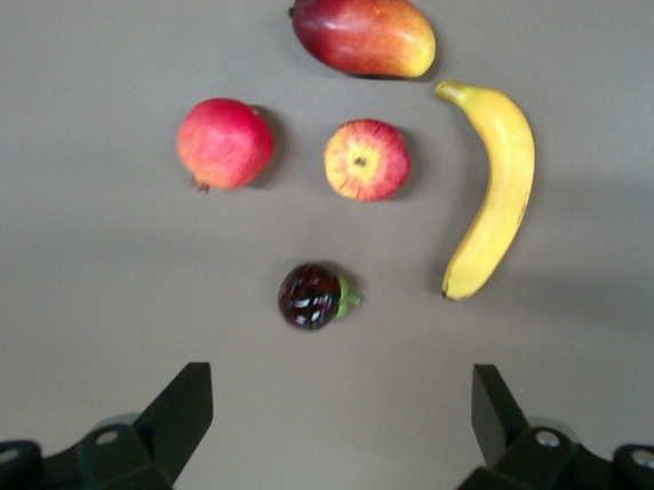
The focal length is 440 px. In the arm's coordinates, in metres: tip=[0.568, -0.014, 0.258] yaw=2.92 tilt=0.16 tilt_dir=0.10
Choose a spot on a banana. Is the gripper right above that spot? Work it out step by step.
Banana: pixel (494, 186)
Where the gripper would land: (399, 247)
Error right in the image ≈ 0.082 m
Error up in the image ≈ 0.059 m
Image right, in the arm's axes = (cos(yaw), sin(yaw)) = (cos(2.92), sin(2.92)) = (-0.976, 0.220)
Image up, in the arm's axes = (-sin(yaw), cos(yaw)) = (-0.220, -0.976)
Move = error right × image right + error up × image up = 0.082 × (-0.976, 0.220) + 0.059 × (-0.220, -0.976) = (-0.093, -0.040) m
Target = tip + move = (0.568, -0.014) + (-0.093, -0.040) = (0.475, -0.054) m
Length of the move = √((-0.093)² + (-0.040)²) = 0.101 m
Lined up (within 0.02 m)? 0.101 ≥ 0.02, so no
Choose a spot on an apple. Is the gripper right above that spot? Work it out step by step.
Apple: pixel (366, 160)
Where the gripper would land: (399, 247)
Error right in the image ≈ -0.020 m
Error up in the image ≈ 0.084 m
Image right, in the arm's axes = (cos(yaw), sin(yaw)) = (cos(2.92), sin(2.92)) = (-0.976, 0.220)
Image up, in the arm's axes = (-sin(yaw), cos(yaw)) = (-0.220, -0.976)
Move = error right × image right + error up × image up = -0.020 × (-0.976, 0.220) + 0.084 × (-0.220, -0.976) = (0.001, -0.086) m
Target = tip + move = (0.568, -0.014) + (0.001, -0.086) = (0.569, -0.100) m
Length of the move = √(0.001² + (-0.086)²) = 0.086 m
Lined up (within 0.02 m)? 0.086 ≥ 0.02, so no
